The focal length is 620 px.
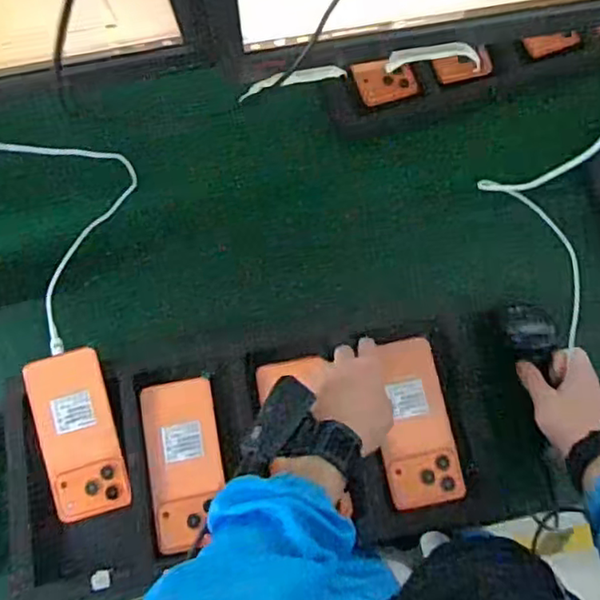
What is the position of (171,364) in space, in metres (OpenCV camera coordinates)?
(-0.139, 0.066, 0.680)

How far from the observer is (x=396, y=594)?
0.580 m

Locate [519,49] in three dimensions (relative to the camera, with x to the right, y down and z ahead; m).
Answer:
(0.296, -0.340, 0.812)

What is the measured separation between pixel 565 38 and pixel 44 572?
0.870m

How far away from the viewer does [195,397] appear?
0.679 metres

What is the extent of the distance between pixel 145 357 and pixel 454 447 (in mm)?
336

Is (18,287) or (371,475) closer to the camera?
(371,475)

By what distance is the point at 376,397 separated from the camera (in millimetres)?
583

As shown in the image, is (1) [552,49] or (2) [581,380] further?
(1) [552,49]

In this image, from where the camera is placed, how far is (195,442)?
2.202 feet

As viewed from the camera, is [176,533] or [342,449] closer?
[342,449]

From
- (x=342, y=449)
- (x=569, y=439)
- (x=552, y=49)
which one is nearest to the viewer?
(x=342, y=449)

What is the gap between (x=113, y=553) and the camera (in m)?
0.651

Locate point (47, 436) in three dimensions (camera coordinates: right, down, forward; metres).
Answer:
(-0.261, 0.137, 0.657)

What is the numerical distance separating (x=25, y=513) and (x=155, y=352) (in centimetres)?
19.9

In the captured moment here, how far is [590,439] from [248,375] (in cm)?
33.5

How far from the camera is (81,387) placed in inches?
26.10

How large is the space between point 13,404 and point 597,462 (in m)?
0.564

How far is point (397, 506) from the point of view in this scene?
2.149 ft

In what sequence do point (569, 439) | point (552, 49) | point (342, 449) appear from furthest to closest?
point (552, 49), point (569, 439), point (342, 449)

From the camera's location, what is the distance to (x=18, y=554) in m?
0.655

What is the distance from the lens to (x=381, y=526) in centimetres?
65.6

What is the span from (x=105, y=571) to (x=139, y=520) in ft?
0.178
